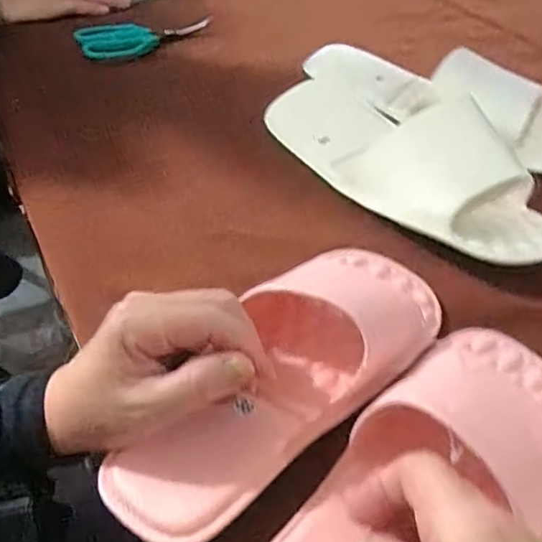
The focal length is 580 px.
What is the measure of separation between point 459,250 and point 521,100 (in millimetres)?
200

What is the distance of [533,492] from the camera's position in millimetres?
276

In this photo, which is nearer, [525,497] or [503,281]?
[525,497]

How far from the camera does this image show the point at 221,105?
0.684 metres

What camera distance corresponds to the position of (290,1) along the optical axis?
0.837m

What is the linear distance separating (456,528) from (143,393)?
0.468 ft

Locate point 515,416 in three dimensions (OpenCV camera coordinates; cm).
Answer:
(12.1, 7.4, 29.2)

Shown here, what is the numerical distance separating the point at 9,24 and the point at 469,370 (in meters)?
0.674

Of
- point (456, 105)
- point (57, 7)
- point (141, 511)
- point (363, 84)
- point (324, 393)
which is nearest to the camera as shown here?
point (141, 511)

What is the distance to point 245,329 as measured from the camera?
27.7 centimetres

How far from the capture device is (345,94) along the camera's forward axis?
55.3 cm

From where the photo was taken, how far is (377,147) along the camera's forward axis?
1.521 feet

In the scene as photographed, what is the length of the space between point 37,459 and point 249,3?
0.712 metres

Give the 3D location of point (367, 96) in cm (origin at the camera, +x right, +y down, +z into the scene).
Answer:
(9.0, -16.2, 56.0)

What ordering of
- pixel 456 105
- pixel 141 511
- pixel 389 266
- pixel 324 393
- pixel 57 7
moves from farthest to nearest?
1. pixel 57 7
2. pixel 456 105
3. pixel 389 266
4. pixel 324 393
5. pixel 141 511

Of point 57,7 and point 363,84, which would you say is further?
point 57,7

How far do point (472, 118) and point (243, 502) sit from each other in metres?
0.327

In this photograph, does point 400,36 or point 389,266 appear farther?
point 400,36

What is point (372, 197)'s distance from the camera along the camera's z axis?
44.6cm

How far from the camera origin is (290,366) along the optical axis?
1.072ft

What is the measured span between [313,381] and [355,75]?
364mm

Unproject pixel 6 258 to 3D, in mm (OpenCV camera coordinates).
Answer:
(-425, -19, 901)

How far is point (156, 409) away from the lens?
0.859 ft
